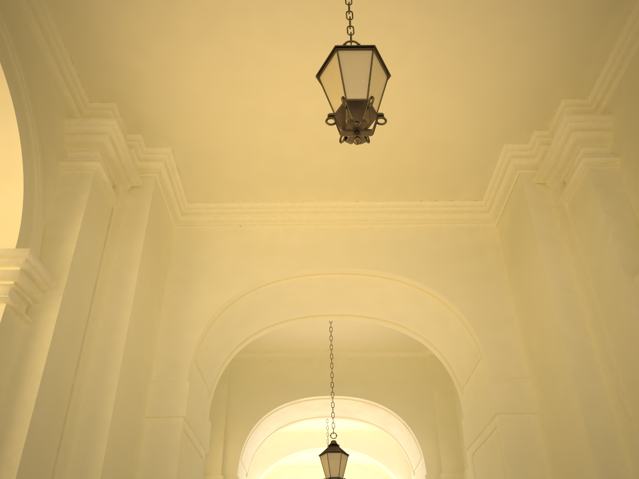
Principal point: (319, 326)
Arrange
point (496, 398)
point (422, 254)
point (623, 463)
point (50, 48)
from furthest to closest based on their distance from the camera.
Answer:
point (422, 254), point (496, 398), point (50, 48), point (623, 463)

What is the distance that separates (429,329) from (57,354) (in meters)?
4.92

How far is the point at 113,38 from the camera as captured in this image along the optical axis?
543 centimetres

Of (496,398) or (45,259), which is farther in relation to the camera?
(496,398)

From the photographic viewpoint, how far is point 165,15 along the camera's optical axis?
17.2ft

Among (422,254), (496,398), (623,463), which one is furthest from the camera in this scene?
(422,254)

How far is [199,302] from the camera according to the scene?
6.98 metres

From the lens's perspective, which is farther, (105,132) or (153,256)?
(153,256)

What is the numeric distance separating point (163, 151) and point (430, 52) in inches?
129

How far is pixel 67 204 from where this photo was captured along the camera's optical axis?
17.9 feet

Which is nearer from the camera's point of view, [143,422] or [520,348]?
[143,422]

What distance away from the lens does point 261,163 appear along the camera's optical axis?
272 inches

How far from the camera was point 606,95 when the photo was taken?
5.93 meters

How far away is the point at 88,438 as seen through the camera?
509cm

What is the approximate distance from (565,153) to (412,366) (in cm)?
617

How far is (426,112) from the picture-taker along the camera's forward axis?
625 centimetres

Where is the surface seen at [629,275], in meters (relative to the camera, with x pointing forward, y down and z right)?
(5.05, -0.47, 2.86)

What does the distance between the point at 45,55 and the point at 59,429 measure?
142 inches

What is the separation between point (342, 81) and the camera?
3.43 meters

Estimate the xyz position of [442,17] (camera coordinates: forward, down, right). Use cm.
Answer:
(528, -299, 119)

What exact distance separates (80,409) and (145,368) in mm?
1106

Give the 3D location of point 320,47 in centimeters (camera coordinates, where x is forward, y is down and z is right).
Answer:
(554, -283, 1)

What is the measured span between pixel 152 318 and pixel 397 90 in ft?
12.5
